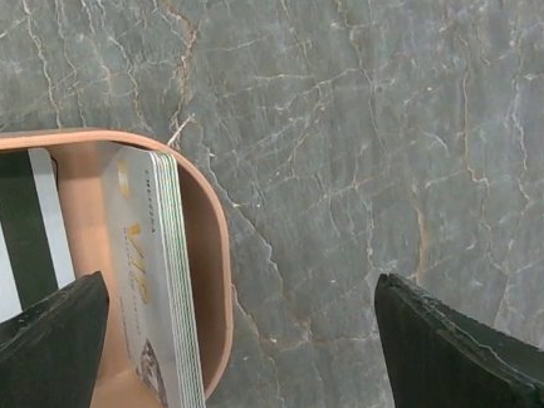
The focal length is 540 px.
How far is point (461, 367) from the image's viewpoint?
0.298ft

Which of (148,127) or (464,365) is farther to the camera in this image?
(148,127)

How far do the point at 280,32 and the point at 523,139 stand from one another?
14.0 cm

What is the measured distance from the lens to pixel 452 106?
25.3 centimetres

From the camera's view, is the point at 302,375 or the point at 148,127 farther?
the point at 302,375

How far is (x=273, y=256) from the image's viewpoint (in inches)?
8.99

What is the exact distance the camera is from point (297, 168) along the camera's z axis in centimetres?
22.6

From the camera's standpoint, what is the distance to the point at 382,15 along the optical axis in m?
0.23

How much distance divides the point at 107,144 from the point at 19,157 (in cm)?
2.7

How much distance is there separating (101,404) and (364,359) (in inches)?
5.00

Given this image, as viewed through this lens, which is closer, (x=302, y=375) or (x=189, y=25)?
(x=189, y=25)

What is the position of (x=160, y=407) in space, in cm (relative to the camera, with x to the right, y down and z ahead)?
(-3.9, 7.1, 18.4)

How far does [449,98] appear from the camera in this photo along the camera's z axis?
252 mm

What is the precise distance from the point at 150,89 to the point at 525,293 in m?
0.22

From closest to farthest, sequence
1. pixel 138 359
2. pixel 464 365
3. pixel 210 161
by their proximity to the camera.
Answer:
pixel 464 365 → pixel 138 359 → pixel 210 161

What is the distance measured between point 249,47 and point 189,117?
0.117 ft

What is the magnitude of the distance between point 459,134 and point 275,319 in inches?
4.75

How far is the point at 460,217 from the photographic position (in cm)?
26.7

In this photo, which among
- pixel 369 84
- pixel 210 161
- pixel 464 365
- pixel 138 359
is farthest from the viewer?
pixel 369 84

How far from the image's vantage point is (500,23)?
0.26 meters

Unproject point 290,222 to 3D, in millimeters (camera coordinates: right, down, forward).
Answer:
(8, 8, 229)

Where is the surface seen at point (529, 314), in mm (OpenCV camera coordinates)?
(140, 60, 300)

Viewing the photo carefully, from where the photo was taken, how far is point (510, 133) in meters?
0.27
